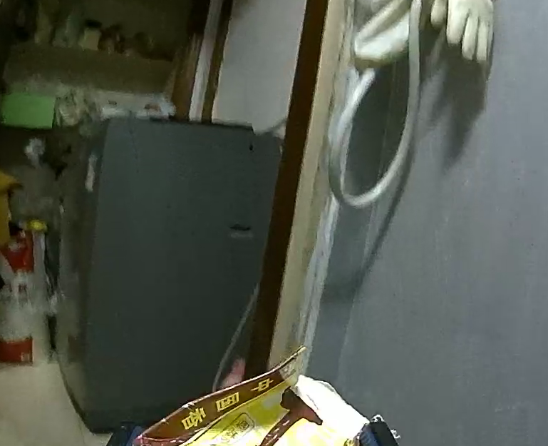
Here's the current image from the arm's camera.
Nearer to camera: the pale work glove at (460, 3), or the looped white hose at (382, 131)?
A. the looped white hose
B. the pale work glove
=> B
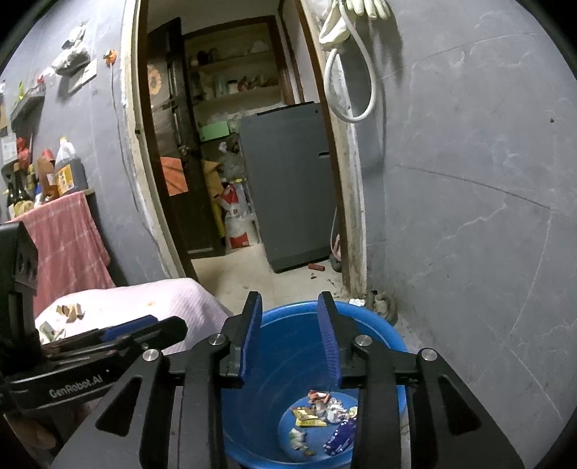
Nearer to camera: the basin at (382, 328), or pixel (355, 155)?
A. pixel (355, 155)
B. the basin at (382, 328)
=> B
